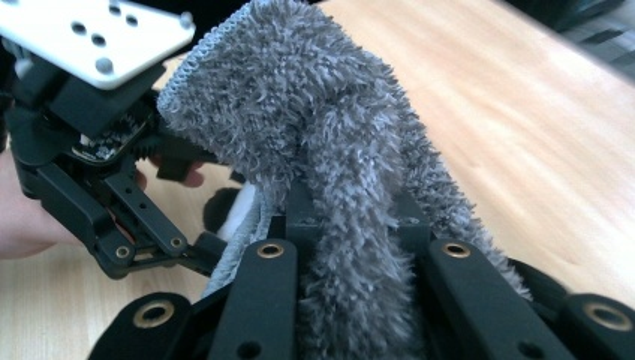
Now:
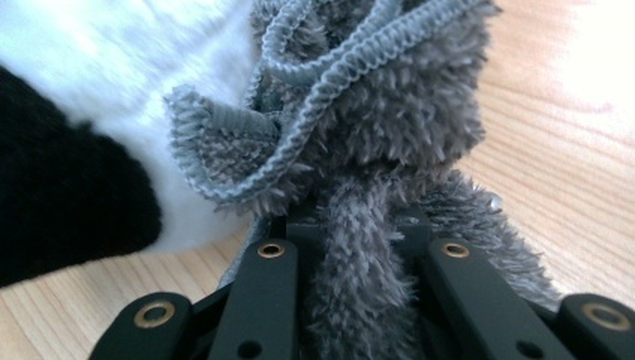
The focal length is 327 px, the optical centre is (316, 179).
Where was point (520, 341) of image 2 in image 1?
on the gripper
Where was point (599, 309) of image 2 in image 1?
on the gripper
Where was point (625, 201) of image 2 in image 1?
out of view
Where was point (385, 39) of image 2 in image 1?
out of view
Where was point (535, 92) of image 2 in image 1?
out of view
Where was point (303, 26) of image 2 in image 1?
out of view
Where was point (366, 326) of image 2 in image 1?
moved
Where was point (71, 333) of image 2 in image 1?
out of view
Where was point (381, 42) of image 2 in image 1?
out of view
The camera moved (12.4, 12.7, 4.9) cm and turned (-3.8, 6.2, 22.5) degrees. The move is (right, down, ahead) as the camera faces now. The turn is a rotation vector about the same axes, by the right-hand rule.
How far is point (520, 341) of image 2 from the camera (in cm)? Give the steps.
Match in image 1: it moves with the camera, so can't triangulate
Depth: about 4.8 cm
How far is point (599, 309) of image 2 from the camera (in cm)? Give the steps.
Match in image 1: it moves with the camera, so can't triangulate
Depth: about 5.7 cm
